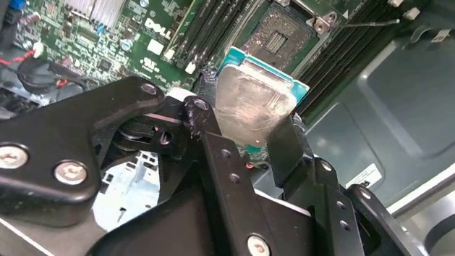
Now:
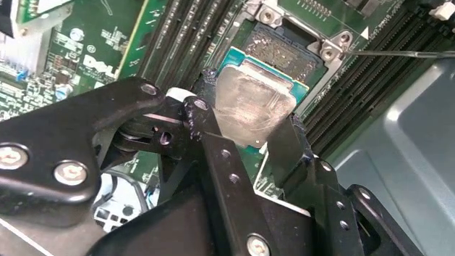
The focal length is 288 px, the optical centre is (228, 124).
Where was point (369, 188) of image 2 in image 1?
[344, 125]
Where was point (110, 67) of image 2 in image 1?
[163, 28]
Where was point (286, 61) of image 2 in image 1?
[290, 31]
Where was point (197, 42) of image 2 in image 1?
[229, 13]
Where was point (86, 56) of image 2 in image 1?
[147, 19]
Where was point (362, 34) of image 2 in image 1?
[344, 15]
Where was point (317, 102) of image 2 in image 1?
[310, 64]
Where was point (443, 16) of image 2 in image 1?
[395, 4]
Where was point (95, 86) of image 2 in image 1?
[150, 43]
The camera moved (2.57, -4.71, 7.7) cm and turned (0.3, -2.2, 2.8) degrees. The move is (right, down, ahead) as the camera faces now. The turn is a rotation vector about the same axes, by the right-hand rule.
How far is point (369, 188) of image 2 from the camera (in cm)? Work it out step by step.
In image 1: (344, 125)
Lens distortion: small
Corrected for the turn = (344, 125) rotated by (-0.3, 2.2, -2.8) degrees = (357, 121)
Parallax in y = 121 - 188 = -67 px
Pixels from centre = 121 - 124 = -3 px
Depth = (focal length * move down - pixels from centre * move ahead) / parallax = (288 * (-4.71) - (-3) * 7.7) / (-67) = (-1356.48 - (-23.1)) / (-67) = -1333.38 / (-67) = 19.9 cm
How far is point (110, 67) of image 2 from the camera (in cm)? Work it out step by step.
In image 1: (163, 28)
Lens distortion: small
Corrected for the turn = (163, 28) rotated by (-0.3, 2.2, -2.8) degrees = (170, 33)
Parallax in x = 170 - 110 = 60 px
Pixels from centre = 170 - 228 = -58 px
Depth = (focal length * move right - pixels from centre * move ahead) / parallax = (288 * 2.57 - (-58) * 7.7) / 60 = (740.16 - (-446.6)) / 60 = 1186.76 / 60 = 19.8 cm
